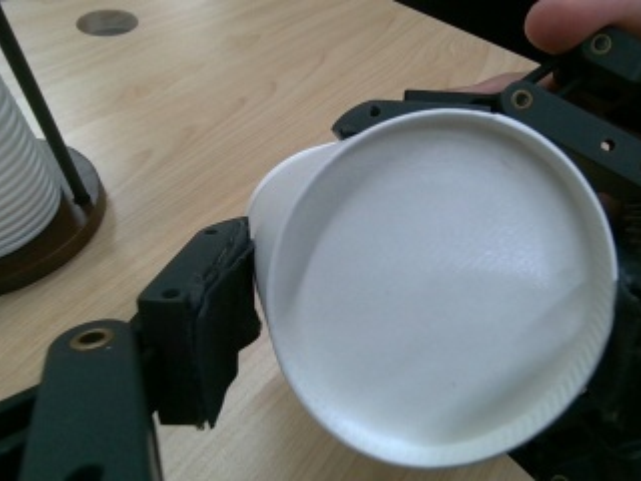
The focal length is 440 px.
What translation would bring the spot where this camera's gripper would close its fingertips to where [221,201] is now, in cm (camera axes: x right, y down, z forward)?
(-7.6, -3.0, 15.1)

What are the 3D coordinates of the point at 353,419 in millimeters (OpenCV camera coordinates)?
(6, 32, 78)

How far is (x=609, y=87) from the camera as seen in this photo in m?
0.107

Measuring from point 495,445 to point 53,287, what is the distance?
21.7cm

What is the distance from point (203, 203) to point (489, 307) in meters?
0.211

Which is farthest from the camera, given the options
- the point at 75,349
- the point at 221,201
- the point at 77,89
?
the point at 77,89

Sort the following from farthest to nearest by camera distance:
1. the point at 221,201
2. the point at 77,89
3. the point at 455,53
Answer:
1. the point at 455,53
2. the point at 77,89
3. the point at 221,201

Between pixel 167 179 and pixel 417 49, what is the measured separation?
268 mm

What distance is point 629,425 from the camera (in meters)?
0.072

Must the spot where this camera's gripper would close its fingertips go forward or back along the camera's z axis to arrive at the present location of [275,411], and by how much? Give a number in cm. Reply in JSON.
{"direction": "forward", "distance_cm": 7.6}

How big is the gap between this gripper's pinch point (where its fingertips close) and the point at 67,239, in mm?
184

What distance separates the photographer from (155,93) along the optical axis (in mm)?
326

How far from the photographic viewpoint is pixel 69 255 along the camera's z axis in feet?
0.745

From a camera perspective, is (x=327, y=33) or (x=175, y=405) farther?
(x=327, y=33)

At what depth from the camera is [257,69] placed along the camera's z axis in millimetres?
357

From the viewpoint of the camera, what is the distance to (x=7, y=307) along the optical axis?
0.211 metres

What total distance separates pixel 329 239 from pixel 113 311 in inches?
6.70

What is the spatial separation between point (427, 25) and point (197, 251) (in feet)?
1.424

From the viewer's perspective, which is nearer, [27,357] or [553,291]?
[553,291]

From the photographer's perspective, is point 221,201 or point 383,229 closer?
point 383,229

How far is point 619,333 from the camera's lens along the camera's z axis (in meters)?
0.073

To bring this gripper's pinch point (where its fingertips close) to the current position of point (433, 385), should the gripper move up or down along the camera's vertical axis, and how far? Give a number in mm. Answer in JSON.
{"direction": "down", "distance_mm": 20}

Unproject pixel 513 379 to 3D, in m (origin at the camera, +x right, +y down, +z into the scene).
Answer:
(0.035, 0.025, 0.077)

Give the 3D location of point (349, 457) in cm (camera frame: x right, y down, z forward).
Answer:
(1.2, 8.9, 17.7)

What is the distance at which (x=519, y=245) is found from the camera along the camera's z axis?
3.04 inches

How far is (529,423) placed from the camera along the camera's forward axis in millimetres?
73

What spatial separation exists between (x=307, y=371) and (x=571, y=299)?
0.050 meters
